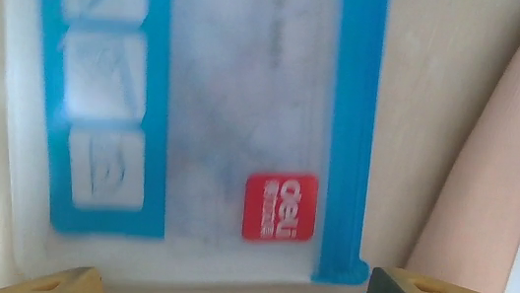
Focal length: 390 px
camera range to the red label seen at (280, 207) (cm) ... 10
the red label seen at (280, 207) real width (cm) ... 2
